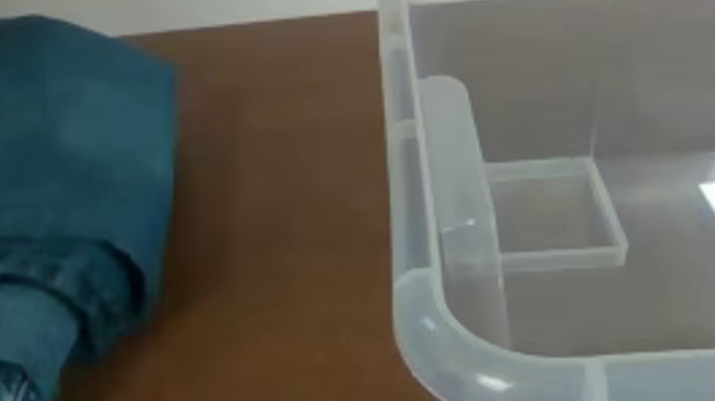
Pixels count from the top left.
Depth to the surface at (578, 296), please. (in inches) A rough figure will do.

14 inches

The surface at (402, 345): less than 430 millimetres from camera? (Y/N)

Y

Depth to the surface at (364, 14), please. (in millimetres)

608 millimetres

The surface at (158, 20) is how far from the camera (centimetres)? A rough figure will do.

62 centimetres

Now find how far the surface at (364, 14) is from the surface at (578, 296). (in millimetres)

315 millimetres

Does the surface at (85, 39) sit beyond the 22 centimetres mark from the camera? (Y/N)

Y

